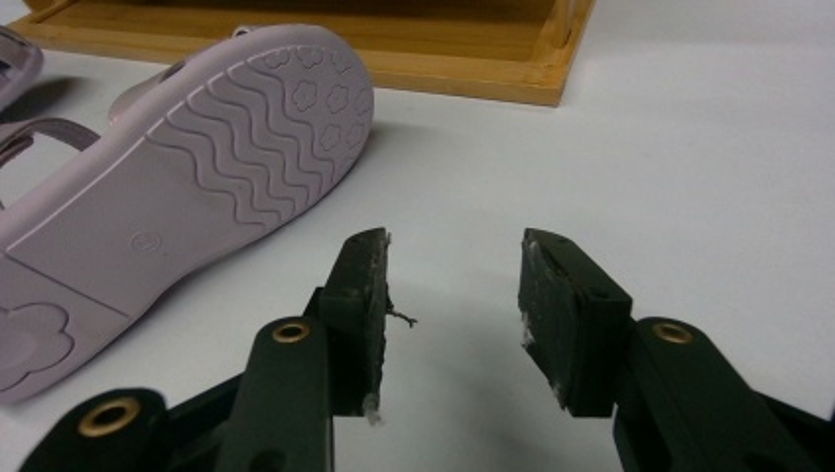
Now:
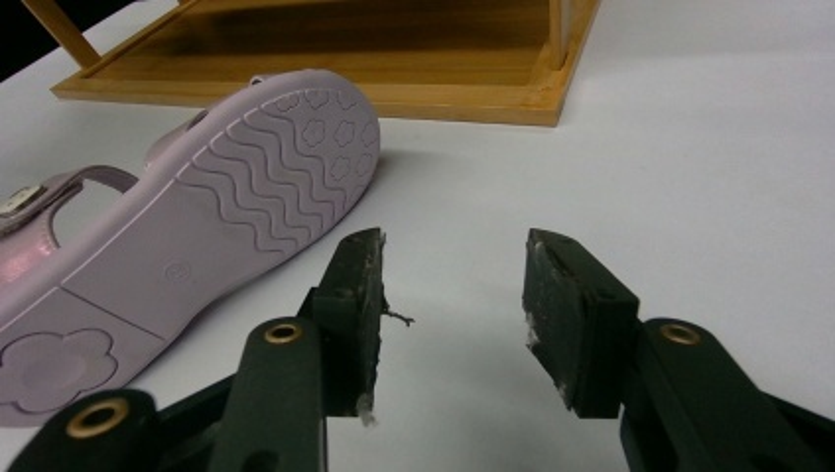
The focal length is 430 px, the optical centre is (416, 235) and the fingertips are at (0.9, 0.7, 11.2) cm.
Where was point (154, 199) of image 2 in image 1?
[121, 158]
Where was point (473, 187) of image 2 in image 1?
[470, 166]
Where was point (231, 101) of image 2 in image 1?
[212, 52]
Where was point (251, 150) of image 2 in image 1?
[234, 109]
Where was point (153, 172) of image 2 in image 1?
[120, 127]
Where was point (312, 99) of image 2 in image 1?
[304, 57]
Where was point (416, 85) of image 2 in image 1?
[410, 54]
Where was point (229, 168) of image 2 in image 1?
[209, 128]
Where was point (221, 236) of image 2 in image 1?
[197, 205]
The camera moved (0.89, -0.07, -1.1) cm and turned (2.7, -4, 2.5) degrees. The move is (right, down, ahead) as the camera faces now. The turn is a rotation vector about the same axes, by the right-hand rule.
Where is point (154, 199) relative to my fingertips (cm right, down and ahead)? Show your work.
Match in image 1: (121, 158)
Lens distortion: small
Without the rotation = (121, 158) rotated by (-2.7, 4, -2.5) degrees = (162, 193)
Shift in x = 162 - 154 = 8 px, too small to triangulate
Depth by eye ≈ 13.9 cm
Right of the camera = (x - centre x) * depth / focal length = (154 - 416) * 13.9 / 430 = -8.5 cm
Down from the camera = (y - centre y) * depth / focal length = (199 - 235) * 13.9 / 430 = -1.2 cm
From the fingertips = (right, down, depth) - fingertips = (-8.5, -1.2, 13.9) - (0.9, 0.7, 11.2) = (-9.4, -1.9, 2.7) cm
Between the fingers? no
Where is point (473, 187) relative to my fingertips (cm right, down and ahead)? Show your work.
Match in image 1: (470, 166)
Lens distortion: small
Without the rotation = (470, 166) rotated by (-2.7, 4, -2.5) degrees = (498, 183)
Shift in x = 498 - 473 = 25 px
Pixels from centre = 498 - 416 = 82 px
Depth = (focal length * move right - pixels from centre * move ahead) / shift = (430 * 0.89 - 82 * (-1.1)) / 25 = (382.7 - (-90.2)) / 25 = 472.9 / 25 = 18.9 cm
Right of the camera = (x - centre x) * depth / focal length = (473 - 416) * 18.9 / 430 = 2.5 cm
Down from the camera = (y - centre y) * depth / focal length = (187 - 235) * 18.9 / 430 = -2.1 cm
From the fingertips = (right, down, depth) - fingertips = (2.5, -2.1, 18.9) - (0.9, 0.7, 11.2) = (1.6, -2.8, 7.7) cm
Between the fingers? no
